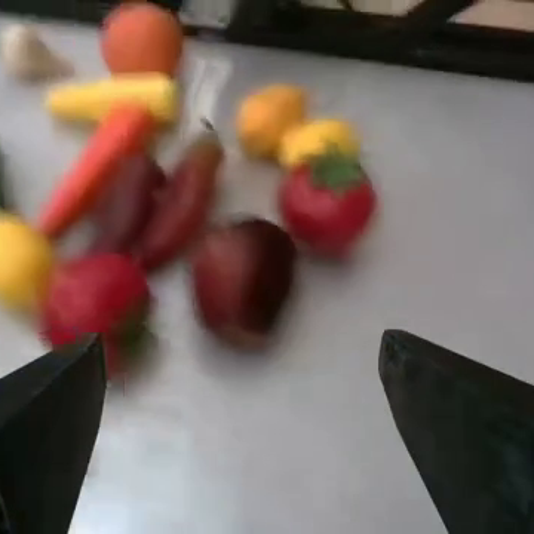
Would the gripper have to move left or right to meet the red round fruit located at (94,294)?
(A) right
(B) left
(B)
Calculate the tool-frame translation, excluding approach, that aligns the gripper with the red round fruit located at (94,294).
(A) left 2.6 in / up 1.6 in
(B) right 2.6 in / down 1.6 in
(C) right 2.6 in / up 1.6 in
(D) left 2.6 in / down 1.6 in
(D)
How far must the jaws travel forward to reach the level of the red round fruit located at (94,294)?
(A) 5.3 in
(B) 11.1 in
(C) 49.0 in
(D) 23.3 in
(A)
